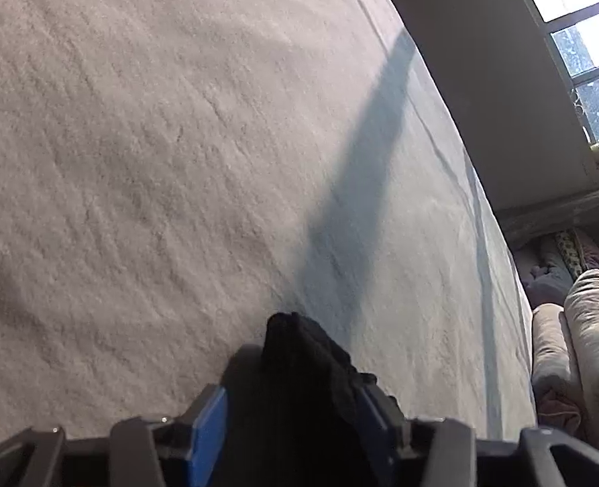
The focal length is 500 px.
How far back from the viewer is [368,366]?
282mm

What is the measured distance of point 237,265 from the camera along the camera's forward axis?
0.681ft

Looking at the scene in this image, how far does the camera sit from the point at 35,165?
134 millimetres

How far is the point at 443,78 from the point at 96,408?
2.32 metres

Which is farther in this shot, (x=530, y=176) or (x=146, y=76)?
(x=530, y=176)

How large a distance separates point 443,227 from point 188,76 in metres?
0.45

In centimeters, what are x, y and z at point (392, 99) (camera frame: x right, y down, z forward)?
(12.3, -19.2, 64.4)

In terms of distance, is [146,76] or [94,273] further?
[146,76]

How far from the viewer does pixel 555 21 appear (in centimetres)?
200.5

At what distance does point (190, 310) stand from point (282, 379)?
43 millimetres

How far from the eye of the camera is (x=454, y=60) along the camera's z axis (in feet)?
6.99

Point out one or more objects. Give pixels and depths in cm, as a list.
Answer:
- pale blanket (29, 140): 13.4 cm
- shirt (305, 362): 16.6 cm

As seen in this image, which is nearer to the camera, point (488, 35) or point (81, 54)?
point (81, 54)

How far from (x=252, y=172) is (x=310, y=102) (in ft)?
0.44

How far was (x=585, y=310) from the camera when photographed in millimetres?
1073

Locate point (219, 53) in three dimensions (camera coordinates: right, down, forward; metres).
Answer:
(-0.043, -0.105, 0.261)

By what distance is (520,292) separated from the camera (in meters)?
1.23

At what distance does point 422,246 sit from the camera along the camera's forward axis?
0.49 m
